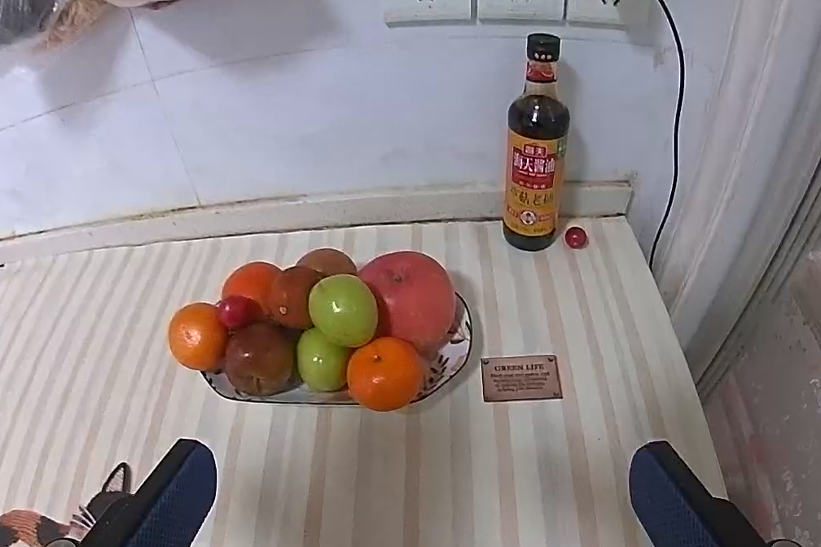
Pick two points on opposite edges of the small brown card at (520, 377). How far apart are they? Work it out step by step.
Real size ≈ 7.4 cm
Endpoints: (482, 380), (559, 376)
Apparent size = √((559 - 482)² + (380 - 376)²) = 77 px
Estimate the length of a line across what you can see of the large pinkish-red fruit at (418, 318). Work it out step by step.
Real size ≈ 9.8 cm
Endpoints: (396, 252), (430, 355)
Apparent size = √((430 - 396)² + (355 - 252)²) = 108 px
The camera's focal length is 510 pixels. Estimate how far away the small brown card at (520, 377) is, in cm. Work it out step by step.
Depth = focal length · real size / apparent size = 510 · 7.4 / 77 = 49.0 cm
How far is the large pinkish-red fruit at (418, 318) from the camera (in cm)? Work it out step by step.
Depth = focal length · real size / apparent size = 510 · 9.8 / 108 = 46.3 cm
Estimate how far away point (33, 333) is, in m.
0.544
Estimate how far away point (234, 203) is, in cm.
60.9
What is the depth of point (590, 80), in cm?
48.4
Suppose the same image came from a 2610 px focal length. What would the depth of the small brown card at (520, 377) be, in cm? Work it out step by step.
Depth = focal length · real size / apparent size = 2610 · 7.4 / 77 = 250.8 cm
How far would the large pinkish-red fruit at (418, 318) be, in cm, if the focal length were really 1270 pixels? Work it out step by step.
Depth = focal length · real size / apparent size = 1270 · 9.8 / 108 = 115.2 cm
